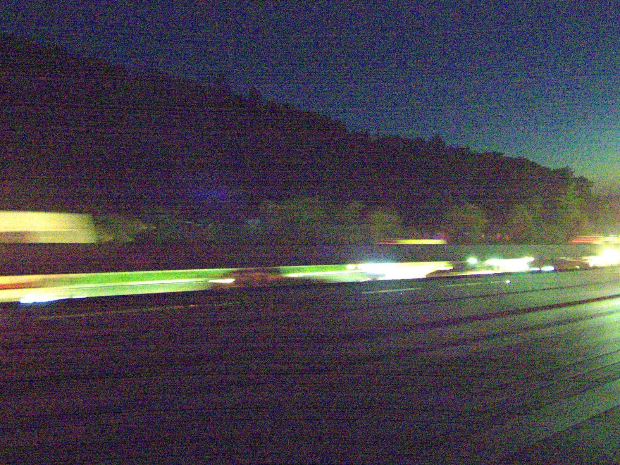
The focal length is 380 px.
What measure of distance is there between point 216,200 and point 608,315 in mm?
73715

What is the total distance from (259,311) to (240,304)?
0.14 m

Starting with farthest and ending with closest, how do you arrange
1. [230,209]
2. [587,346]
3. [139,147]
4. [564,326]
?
[139,147]
[230,209]
[587,346]
[564,326]

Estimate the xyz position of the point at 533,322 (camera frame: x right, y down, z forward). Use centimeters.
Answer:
(256, 100, 441)

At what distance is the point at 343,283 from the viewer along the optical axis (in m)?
3.01

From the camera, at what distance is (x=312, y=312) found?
9.09 feet

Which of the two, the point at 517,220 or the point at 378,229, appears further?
the point at 517,220

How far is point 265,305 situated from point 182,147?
272ft

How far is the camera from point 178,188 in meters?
77.8

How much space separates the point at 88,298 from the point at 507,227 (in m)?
52.2

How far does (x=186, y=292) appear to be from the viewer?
2.40m

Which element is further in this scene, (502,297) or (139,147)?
(139,147)

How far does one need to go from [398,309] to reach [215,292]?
1.57 m

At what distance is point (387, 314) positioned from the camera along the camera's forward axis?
10.3ft

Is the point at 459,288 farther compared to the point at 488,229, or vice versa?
the point at 488,229

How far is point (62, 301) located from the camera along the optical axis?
2015 millimetres

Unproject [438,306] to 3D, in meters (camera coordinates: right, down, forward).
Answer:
(1.15, 0.64, 3.43)

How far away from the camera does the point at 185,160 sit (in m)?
74.8

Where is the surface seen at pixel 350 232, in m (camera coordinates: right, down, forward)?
(3.62, -0.02, 34.50)

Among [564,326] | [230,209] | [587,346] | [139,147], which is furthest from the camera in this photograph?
[139,147]

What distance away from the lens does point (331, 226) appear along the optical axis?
3618 cm

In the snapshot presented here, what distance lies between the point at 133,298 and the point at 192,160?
3190 inches

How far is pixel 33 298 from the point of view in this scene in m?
2.20
